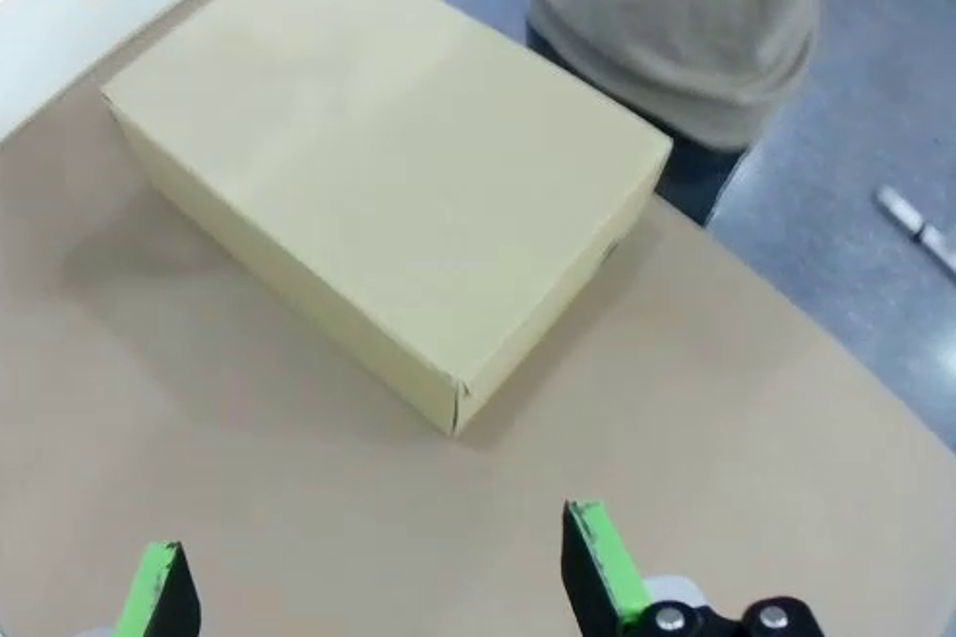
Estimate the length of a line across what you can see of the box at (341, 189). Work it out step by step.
Real size ≈ 23.4 cm
Opposite edges: (266, 280), (480, 25)
Apparent size = √((480 − 266)² + (280 − 25)²) = 333 px
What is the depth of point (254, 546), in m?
0.45
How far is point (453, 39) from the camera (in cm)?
46.3
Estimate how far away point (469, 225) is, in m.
0.40
